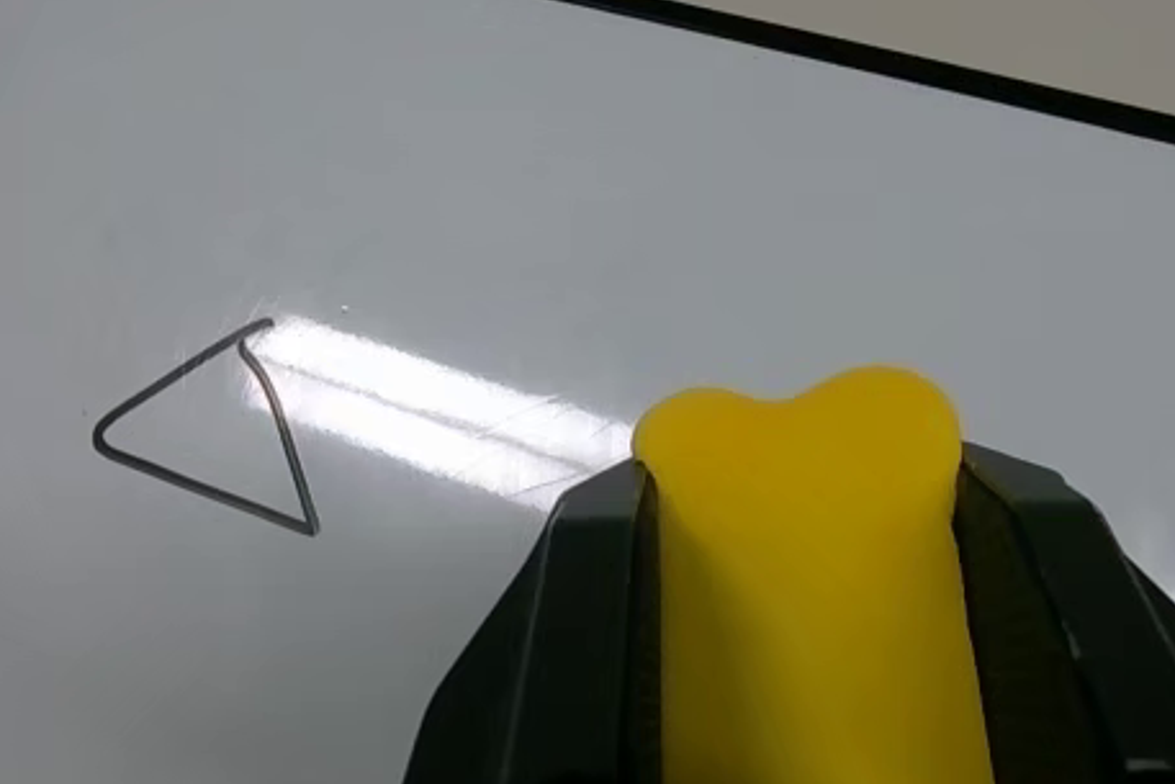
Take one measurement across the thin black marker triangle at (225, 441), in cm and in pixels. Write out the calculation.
Physical size ≈ 2.7 cm
Opposite edges: (127, 465), (288, 427)
Size in pixels = sqrt((288 - 127)^2 + (465 - 427)^2) = 165 px
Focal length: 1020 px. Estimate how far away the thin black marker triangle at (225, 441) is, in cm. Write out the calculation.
Distance from the camera = focal length * physical size / size in pixels = 1020 * 2.7 / 165 = 16.7 cm
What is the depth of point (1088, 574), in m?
0.072
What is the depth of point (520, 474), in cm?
15.4
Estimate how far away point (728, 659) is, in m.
0.089
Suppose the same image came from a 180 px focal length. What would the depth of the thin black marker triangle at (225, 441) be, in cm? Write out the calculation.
Distance from the camera = focal length * physical size / size in pixels = 180 * 2.7 / 165 = 2.9 cm
